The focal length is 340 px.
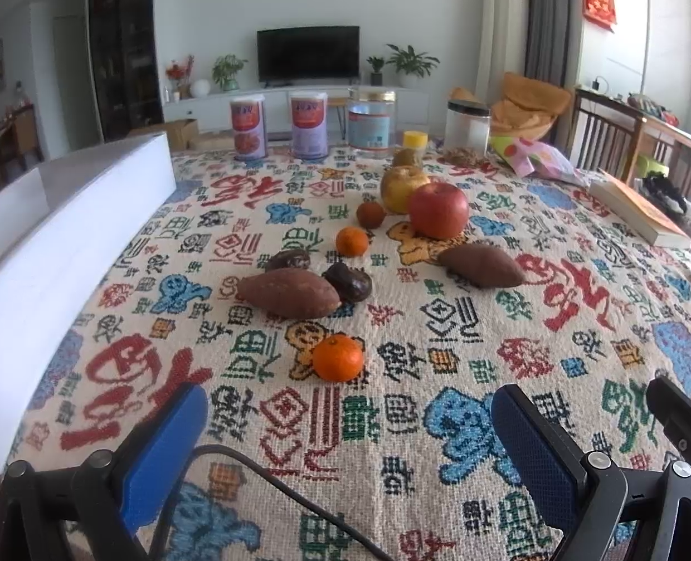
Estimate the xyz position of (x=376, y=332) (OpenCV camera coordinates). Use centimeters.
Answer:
(2.5, 4.0, 26.6)

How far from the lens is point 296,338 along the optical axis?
0.856ft

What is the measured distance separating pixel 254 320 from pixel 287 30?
3017 mm

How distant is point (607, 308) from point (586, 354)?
0.286 feet

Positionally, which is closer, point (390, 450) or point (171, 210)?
point (390, 450)

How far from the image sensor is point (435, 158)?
2.031 feet

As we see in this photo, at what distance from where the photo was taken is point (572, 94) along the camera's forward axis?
1.808m

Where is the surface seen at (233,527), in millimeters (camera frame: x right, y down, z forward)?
(-61, 134, 145)

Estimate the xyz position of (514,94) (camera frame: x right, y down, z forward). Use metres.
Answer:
(1.240, -1.376, 2.044)

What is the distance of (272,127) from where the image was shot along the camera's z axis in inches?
108.12

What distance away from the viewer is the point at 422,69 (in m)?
2.490

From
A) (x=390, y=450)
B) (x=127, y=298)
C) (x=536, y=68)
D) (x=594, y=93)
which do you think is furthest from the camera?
(x=536, y=68)

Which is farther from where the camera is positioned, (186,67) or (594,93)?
(186,67)

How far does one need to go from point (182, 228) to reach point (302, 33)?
282.4 cm

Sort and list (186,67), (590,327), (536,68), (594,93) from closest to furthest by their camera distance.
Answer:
1. (590,327)
2. (594,93)
3. (536,68)
4. (186,67)

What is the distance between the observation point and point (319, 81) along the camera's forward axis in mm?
2654

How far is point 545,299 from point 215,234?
1.209ft

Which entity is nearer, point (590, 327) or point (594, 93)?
point (590, 327)

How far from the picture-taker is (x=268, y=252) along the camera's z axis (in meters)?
0.357

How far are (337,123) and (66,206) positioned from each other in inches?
106.48

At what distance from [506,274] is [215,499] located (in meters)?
0.286

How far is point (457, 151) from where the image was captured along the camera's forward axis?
1.937 ft

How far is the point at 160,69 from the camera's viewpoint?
7.741 feet
